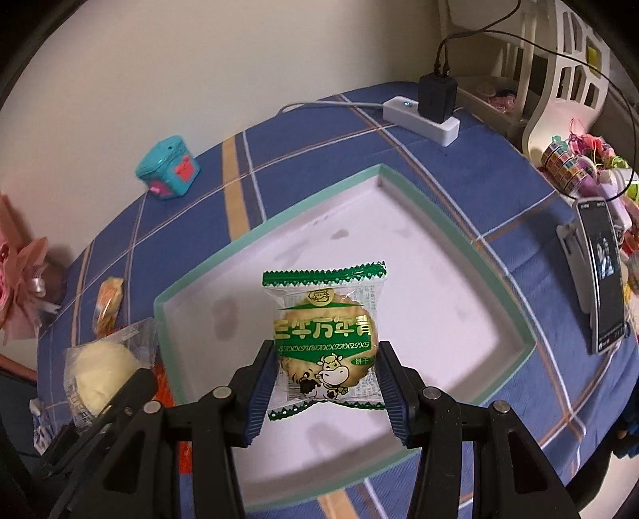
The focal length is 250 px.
am i right that the green-and-white biscuit packet seen at 326,339 is further from camera than the black plug seen at 425,112
Write 1 for yes and 0 for no. 0
depth check: the spot at 241,109 beyond the spot at 370,260? Write 1 for yes and 0 for no. 1
camera to the spot at 518,168 distance pls
Report lengths in m. Leave out the unit. 0.238
The spot at 403,140 is how far from the camera? Report lengths in m. Leave out the unit. 0.290
Guess how far the spot at 337,411 is from the lens. Report lengths in m. Leave out the unit. 0.177
what is distance between the green-and-white biscuit packet seen at 326,339 and the spot at 233,112
Report lengths in m. Leave out the unit. 0.446
